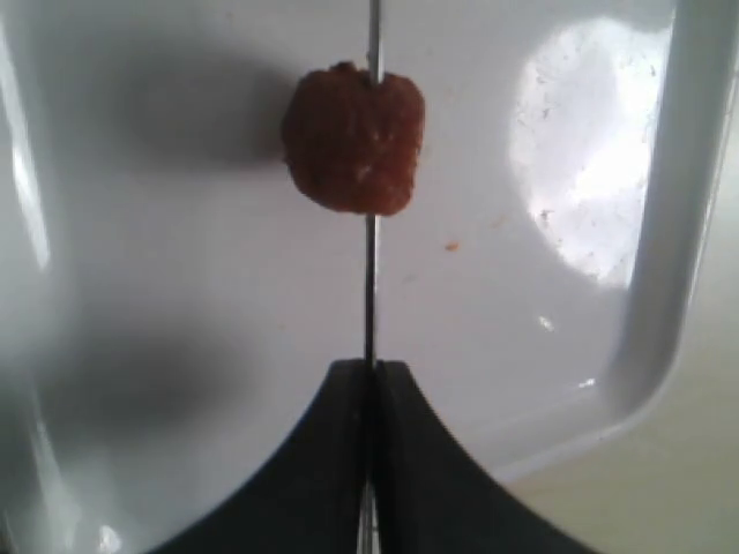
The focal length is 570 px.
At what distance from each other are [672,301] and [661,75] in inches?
3.06

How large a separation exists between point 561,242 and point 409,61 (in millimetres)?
70

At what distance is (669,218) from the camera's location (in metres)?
0.18

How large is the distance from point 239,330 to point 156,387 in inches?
0.78

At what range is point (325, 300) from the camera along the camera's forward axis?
0.13 m

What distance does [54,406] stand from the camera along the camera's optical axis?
0.355 ft

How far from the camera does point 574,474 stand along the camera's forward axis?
199 millimetres

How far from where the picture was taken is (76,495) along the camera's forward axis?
0.12m

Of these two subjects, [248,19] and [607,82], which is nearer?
[248,19]

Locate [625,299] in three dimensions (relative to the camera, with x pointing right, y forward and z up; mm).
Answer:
(81, 180, -15)

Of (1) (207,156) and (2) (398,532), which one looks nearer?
(2) (398,532)

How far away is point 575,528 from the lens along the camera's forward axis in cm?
20.9

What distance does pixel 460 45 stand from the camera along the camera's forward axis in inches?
4.99

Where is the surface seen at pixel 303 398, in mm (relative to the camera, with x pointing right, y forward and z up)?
(-15, 135, -35)

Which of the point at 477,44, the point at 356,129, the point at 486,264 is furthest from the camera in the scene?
the point at 486,264

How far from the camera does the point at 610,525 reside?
220mm

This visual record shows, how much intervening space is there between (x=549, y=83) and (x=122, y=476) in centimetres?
13.2

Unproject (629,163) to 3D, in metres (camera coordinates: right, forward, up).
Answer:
(0.074, 0.163, 0.025)

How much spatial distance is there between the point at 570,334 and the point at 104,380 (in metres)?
0.13

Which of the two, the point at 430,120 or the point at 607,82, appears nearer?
the point at 430,120

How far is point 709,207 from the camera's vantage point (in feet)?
0.62

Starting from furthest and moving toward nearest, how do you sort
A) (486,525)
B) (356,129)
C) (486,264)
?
1. (486,264)
2. (356,129)
3. (486,525)

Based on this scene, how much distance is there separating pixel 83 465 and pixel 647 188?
6.36 inches
